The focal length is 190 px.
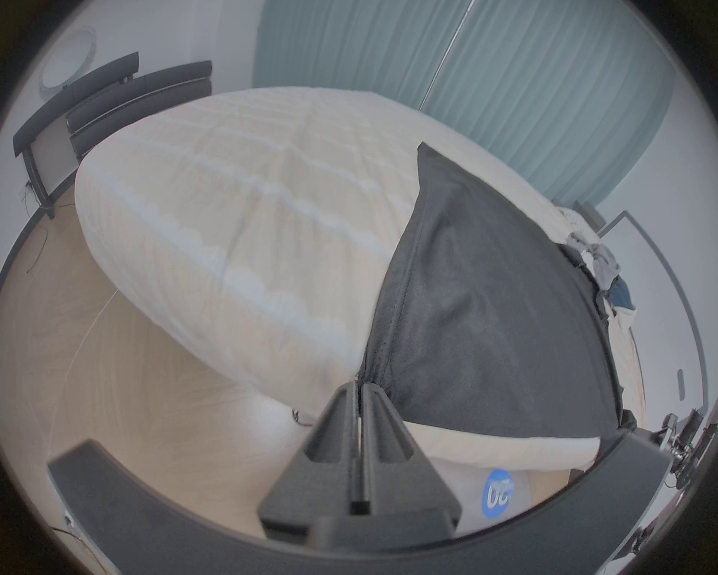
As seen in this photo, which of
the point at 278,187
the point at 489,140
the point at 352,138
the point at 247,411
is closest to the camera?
the point at 278,187

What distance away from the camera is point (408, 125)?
44.8 centimetres

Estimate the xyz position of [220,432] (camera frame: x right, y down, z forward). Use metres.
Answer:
(-0.333, 0.347, 0.334)

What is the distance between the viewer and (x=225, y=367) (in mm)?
119

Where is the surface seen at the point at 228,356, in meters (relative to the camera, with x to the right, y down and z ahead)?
(-0.081, 0.043, 0.103)

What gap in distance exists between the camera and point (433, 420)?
10.0cm

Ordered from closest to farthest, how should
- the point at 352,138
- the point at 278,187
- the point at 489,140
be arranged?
the point at 278,187 < the point at 352,138 < the point at 489,140

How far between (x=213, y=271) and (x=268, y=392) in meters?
0.086

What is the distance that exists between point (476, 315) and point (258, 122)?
1.189 feet

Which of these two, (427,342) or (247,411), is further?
(247,411)

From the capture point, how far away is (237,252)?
10.6cm

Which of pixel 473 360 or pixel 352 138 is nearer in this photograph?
pixel 473 360

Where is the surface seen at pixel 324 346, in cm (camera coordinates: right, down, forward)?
(-1.8, 3.1, 9.9)

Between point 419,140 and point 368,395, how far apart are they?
1.650 feet

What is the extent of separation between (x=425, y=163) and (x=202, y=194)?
300mm

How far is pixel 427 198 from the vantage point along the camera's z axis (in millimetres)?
200

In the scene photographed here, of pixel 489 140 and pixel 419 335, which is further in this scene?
pixel 489 140

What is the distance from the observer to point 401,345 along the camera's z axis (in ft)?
0.351

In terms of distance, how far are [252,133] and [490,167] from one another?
2.256ft

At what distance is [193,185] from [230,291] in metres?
0.111

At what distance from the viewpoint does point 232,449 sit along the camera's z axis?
0.324 metres

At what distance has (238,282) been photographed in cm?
10.0

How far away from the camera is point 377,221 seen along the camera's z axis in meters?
0.159
